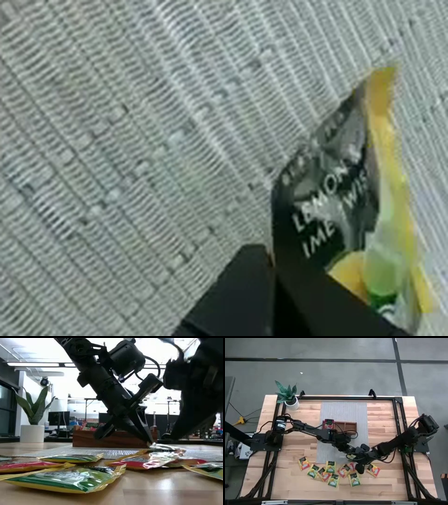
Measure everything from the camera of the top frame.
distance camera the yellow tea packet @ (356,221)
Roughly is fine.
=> I'd say 14 centimetres.
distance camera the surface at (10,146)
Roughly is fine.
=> I'd say 10 centimetres.
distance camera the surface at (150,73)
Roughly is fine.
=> I'd say 11 centimetres.
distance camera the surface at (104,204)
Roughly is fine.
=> I'd say 11 centimetres.
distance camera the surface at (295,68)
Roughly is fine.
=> I'd say 13 centimetres.
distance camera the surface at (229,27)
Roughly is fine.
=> I'd say 12 centimetres.
